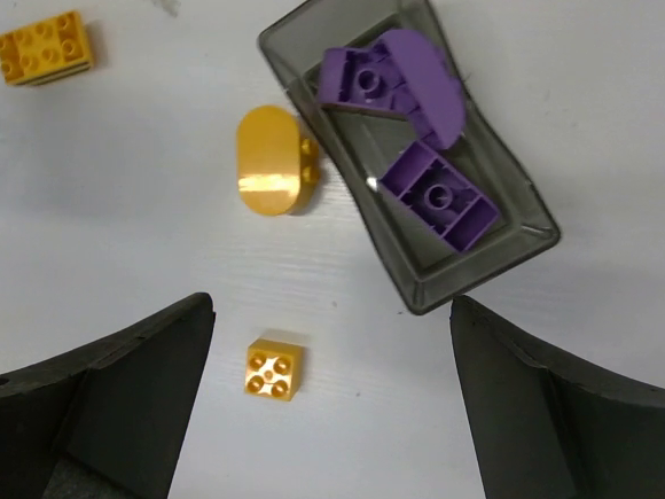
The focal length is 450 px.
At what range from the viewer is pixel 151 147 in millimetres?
306

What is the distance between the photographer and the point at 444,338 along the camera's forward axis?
28.1cm

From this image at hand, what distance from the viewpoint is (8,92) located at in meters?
0.324

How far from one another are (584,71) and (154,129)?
27.0cm

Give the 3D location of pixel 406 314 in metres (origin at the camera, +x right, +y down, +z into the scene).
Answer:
(0.047, 0.041, 0.284)

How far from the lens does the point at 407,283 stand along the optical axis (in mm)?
242

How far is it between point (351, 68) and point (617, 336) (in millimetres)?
222

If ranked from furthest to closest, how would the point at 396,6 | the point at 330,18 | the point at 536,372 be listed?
the point at 396,6, the point at 330,18, the point at 536,372

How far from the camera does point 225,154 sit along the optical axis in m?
0.297

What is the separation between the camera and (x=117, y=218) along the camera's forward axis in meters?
0.317

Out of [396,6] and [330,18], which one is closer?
[330,18]

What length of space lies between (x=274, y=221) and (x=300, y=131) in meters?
0.065

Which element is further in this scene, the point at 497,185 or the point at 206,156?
the point at 206,156

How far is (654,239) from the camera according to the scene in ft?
0.822

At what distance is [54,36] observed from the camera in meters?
0.292

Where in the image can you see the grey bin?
(509, 170)

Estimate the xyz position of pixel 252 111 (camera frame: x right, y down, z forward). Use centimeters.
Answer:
(-4.6, -7.9, 25.9)

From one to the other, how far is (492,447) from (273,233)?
21.4 centimetres
